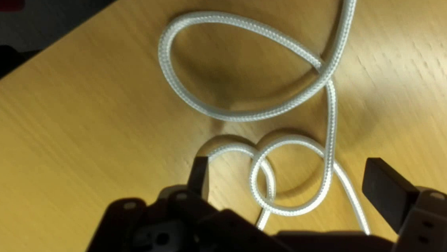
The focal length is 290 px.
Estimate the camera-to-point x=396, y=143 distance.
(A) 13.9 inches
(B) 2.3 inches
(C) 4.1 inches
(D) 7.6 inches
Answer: (D) 7.6 inches
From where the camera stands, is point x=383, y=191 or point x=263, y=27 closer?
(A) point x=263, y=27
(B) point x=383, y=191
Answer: (B) point x=383, y=191
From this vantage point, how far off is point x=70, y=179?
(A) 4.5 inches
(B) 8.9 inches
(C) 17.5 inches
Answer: (B) 8.9 inches
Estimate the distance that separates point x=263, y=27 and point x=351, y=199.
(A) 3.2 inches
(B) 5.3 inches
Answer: (B) 5.3 inches
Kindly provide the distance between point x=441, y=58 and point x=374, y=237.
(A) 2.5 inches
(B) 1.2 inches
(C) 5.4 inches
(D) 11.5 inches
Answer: (C) 5.4 inches
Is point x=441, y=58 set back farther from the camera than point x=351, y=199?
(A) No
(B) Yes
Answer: (A) No
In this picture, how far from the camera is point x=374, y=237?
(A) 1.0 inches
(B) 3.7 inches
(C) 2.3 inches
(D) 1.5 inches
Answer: (B) 3.7 inches
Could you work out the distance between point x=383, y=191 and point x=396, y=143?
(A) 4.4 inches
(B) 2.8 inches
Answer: (B) 2.8 inches
